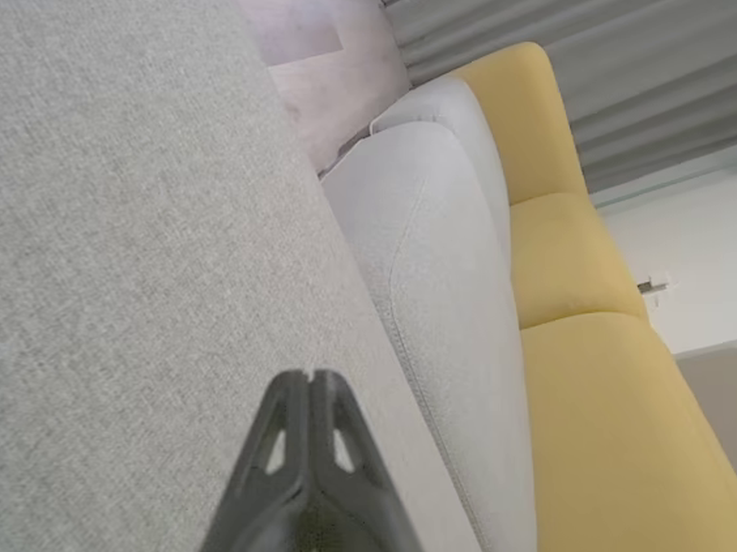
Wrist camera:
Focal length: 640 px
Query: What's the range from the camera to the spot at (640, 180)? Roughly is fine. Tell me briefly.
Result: About 3.6 m from the camera.
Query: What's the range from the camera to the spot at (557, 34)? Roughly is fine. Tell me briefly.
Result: About 3.4 m from the camera.
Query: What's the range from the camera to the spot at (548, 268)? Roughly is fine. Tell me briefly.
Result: About 2.0 m from the camera.
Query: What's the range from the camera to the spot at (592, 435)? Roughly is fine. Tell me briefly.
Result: About 1.2 m from the camera.
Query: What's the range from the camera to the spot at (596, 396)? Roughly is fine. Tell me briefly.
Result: About 1.3 m from the camera.
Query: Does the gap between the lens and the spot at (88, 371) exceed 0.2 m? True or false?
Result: False.
